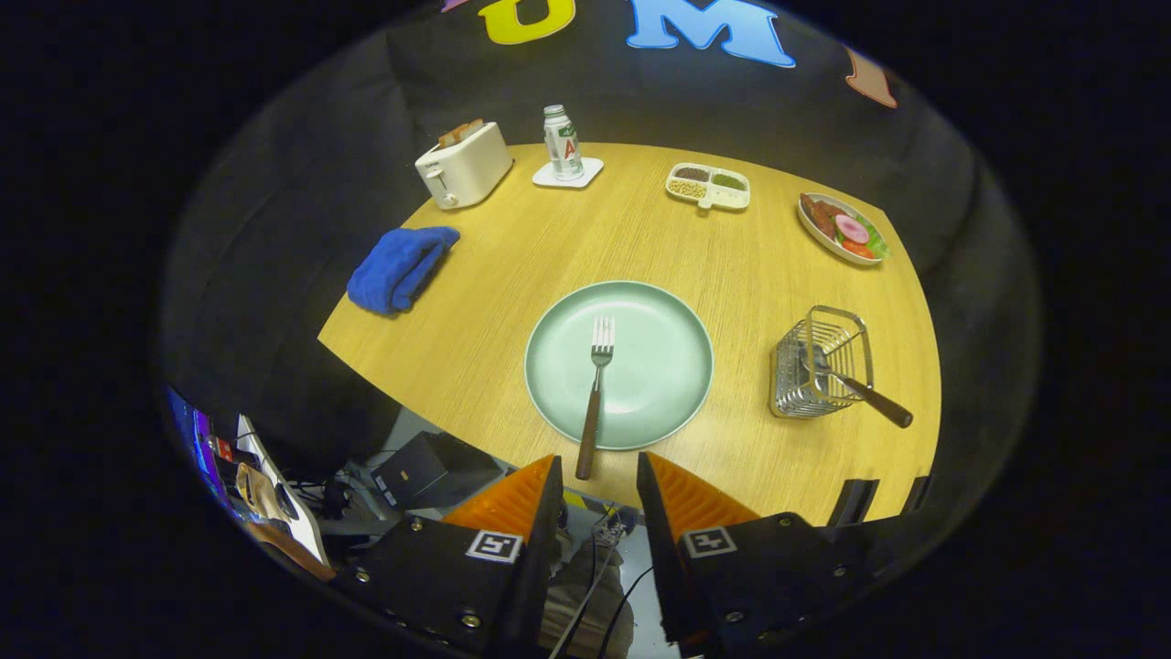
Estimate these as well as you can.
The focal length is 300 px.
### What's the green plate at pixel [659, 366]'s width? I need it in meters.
0.211m

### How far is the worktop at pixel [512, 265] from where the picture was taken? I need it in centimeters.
44.5cm

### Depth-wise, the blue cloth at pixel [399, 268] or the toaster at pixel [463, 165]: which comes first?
The blue cloth

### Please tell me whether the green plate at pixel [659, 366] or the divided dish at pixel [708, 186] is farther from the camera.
The divided dish

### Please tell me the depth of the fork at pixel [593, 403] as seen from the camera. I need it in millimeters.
293mm

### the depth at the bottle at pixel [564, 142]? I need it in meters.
0.448m

